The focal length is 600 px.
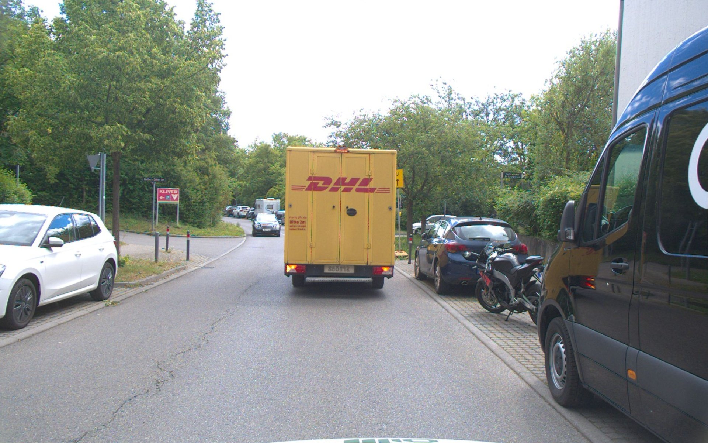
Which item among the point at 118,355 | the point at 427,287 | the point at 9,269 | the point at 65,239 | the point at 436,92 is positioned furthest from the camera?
the point at 436,92

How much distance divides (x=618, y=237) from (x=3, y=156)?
68.9ft

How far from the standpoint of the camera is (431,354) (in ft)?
21.9

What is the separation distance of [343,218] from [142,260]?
7747mm

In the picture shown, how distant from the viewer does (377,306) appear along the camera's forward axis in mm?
10017

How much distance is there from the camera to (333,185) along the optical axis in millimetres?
10879

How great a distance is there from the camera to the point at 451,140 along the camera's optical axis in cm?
2384

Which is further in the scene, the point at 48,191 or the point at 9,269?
the point at 48,191

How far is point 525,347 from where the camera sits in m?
6.92

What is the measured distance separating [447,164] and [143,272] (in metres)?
13.8

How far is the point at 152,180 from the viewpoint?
31.4m

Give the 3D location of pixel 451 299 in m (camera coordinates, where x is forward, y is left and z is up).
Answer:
(10.74, -1.65, -1.41)

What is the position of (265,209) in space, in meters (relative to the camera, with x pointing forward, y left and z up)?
(75.70, 11.97, 1.06)

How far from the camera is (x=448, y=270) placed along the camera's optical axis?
11.2m

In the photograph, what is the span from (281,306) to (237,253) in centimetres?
1325

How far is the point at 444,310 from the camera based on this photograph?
9.78 metres

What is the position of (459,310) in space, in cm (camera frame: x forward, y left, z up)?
(965, -161, -142)

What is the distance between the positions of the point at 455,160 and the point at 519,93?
27.2 meters

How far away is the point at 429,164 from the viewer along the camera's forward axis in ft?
74.3

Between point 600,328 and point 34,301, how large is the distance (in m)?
6.87

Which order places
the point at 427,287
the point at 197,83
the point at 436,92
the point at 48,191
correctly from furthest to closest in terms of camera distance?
the point at 436,92 > the point at 48,191 > the point at 197,83 > the point at 427,287

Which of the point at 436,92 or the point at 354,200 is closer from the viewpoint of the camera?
the point at 354,200

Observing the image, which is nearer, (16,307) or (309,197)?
(16,307)
